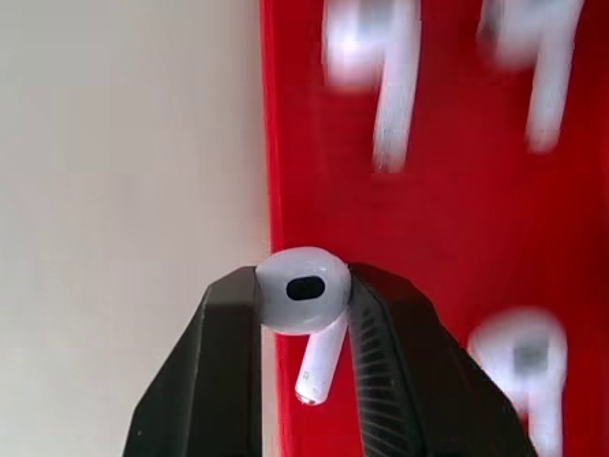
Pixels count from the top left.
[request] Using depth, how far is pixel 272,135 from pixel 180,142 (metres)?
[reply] 0.03 metres
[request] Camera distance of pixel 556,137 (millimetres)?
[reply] 145 millimetres
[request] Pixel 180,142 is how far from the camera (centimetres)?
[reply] 15 centimetres
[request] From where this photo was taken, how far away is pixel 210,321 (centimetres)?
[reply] 7 centimetres
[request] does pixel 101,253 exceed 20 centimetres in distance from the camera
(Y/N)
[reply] N
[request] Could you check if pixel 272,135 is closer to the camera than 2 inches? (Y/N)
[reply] N
